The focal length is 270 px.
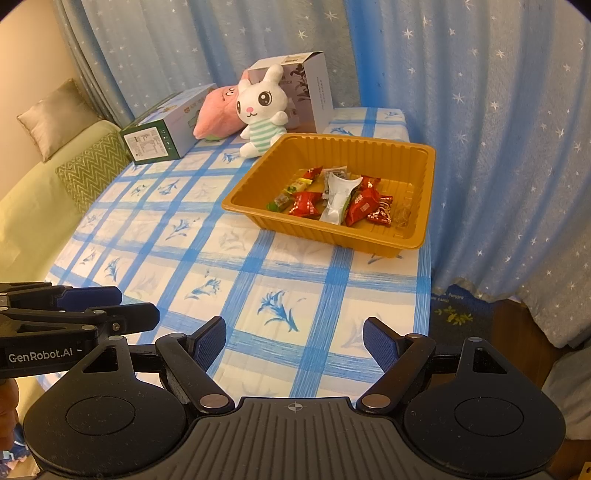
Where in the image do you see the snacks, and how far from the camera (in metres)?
(332, 199), 0.395 metres

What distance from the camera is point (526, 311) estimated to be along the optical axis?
917mm

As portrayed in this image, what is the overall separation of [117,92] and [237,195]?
4.690 ft

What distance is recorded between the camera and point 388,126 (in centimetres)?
57.6

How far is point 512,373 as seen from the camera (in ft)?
0.18

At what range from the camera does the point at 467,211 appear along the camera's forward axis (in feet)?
2.32

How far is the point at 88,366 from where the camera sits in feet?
0.20

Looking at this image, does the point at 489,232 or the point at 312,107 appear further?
the point at 489,232

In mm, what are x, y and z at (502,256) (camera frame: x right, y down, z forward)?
(733, 2, 772)

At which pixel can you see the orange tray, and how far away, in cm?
(425, 174), 34.1 cm

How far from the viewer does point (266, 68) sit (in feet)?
1.58

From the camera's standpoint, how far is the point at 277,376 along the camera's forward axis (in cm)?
28.7

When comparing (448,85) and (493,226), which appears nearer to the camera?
(448,85)

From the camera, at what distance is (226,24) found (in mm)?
620

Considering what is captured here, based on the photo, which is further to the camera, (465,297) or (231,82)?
(465,297)

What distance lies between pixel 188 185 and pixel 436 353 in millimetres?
596

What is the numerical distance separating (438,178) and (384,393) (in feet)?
2.70

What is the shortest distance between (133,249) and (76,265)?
19.6 cm

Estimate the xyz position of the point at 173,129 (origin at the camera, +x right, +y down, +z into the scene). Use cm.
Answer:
(-31.4, -33.0, 61.8)
